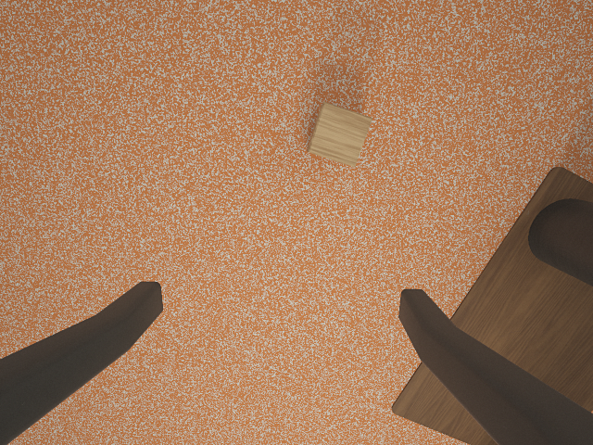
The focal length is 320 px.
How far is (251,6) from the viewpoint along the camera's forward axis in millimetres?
257

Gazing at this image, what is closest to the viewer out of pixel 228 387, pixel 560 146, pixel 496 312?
pixel 560 146

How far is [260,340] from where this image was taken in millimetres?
335

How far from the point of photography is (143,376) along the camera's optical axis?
1.135 ft

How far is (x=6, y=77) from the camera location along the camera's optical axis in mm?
270

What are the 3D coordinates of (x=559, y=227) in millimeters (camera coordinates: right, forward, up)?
(223, 271, -4)

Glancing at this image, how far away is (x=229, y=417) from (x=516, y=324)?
0.325 m

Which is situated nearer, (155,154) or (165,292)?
(155,154)

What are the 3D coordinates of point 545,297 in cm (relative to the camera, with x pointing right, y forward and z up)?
(24.9, 31.9, -7.5)

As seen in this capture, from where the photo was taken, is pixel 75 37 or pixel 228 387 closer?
pixel 75 37

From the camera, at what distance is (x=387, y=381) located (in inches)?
13.67

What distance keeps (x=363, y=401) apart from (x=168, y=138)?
340 millimetres

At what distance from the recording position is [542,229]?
0.287 meters

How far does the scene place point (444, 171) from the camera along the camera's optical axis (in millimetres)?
290

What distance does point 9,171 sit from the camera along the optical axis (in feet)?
0.953

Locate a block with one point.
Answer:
(338,133)

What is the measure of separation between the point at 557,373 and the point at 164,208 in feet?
1.451

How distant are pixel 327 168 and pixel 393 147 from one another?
2.41 inches
